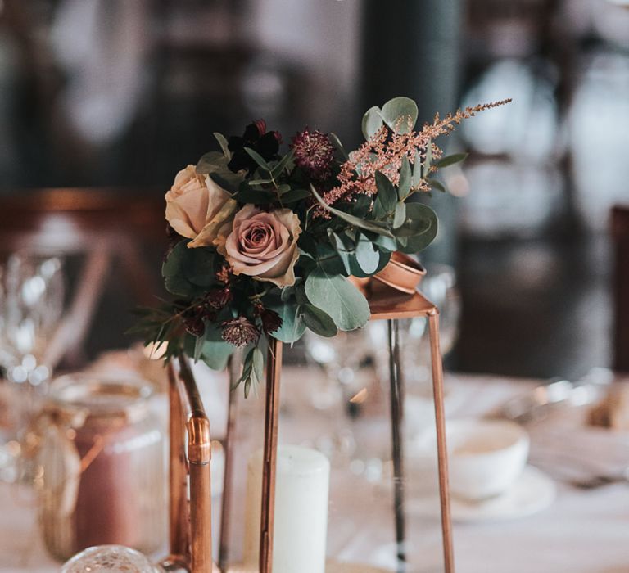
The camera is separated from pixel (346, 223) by 3 ft.
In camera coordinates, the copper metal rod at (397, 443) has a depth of 4 ft.
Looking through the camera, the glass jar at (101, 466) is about 4 ft away.
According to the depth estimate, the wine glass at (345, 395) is 5 ft from the camera.
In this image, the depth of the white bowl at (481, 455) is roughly 4 ft.
